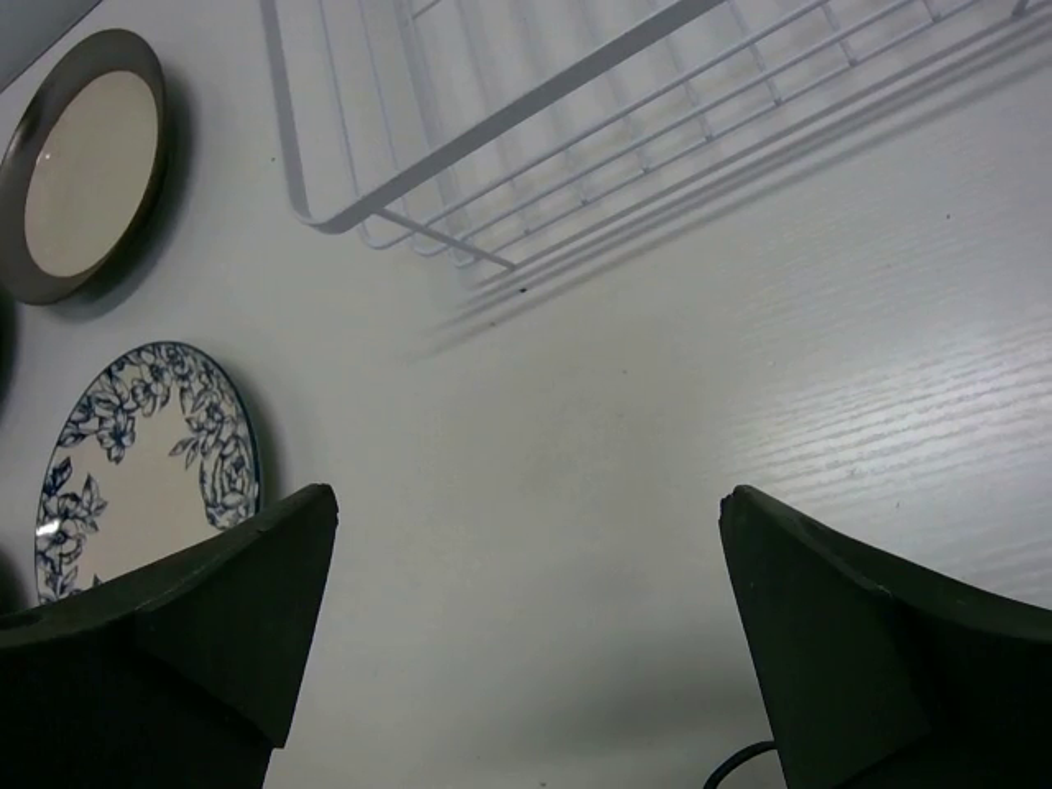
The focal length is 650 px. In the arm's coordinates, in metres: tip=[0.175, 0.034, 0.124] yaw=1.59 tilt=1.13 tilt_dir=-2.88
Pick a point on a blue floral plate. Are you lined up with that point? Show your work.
Blue floral plate: pixel (155, 459)
Spot straight below the gripper: (682, 515)
Gap right in the image ≈ -0.345 m
Gap up in the image ≈ 0.045 m
Image right, in the arm's axes = (cos(yaw), sin(yaw)) = (cos(1.59), sin(1.59)) = (-0.019, 1.000)
Image up, in the arm's axes = (-sin(yaw), cos(yaw)) = (-1.000, -0.019)
Move = gap right · image right + gap up · image up = -0.345 · (-0.019, 1.000) + 0.045 · (-1.000, -0.019) = (-0.038, -0.346) m
New position = tip + move = (0.175, 0.034) + (-0.038, -0.346) = (0.137, -0.312) m
Length of the move = √((-0.038)² + (-0.346)²) = 0.348 m
Lined up (within 0.02 m)? 0.348 ≥ 0.02, so no
